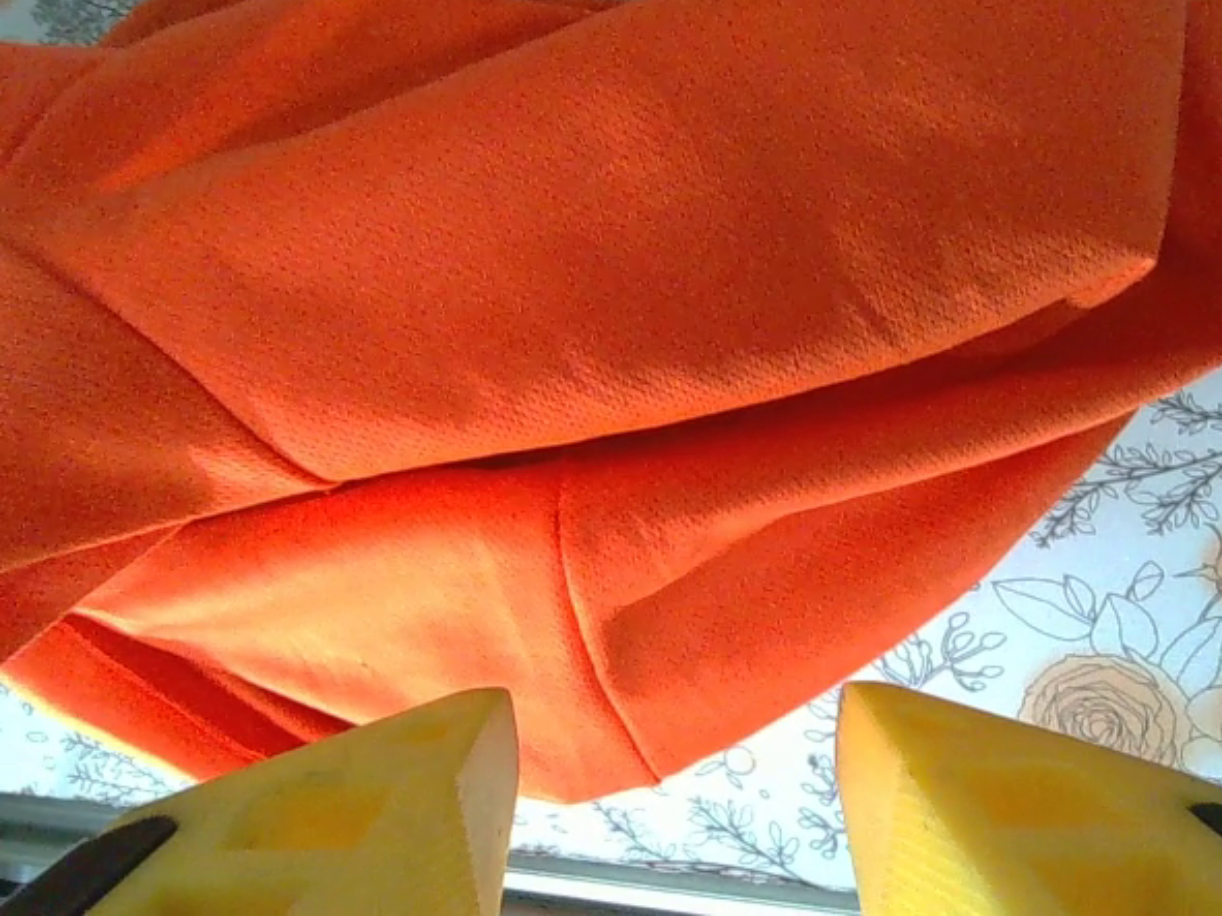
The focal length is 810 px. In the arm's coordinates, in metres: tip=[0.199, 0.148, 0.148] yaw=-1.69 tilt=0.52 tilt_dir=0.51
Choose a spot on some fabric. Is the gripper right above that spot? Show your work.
Fabric: at (387, 420)
Where the gripper would land: (798, 571)
Error right in the image: about -0.059 m
Error up in the image: about 0.035 m
Image right, in the arm's axes = (cos(yaw), sin(yaw)) = (cos(-1.69), sin(-1.69)) = (-0.119, -0.993)
Image up, in the arm's axes = (-sin(yaw), cos(yaw)) = (0.993, -0.119)
Move = error right * image right + error up * image up = -0.059 * (-0.119, -0.993) + 0.035 * (0.993, -0.119) = (0.042, 0.054) m
Target = tip + move = (0.199, 0.148) + (0.042, 0.054) = (0.241, 0.202) m
Distance to move = sqrt(0.042^2 + 0.054^2) = 0.068 m
Lined up (within 0.02 m)? 0.068 >= 0.02, so no
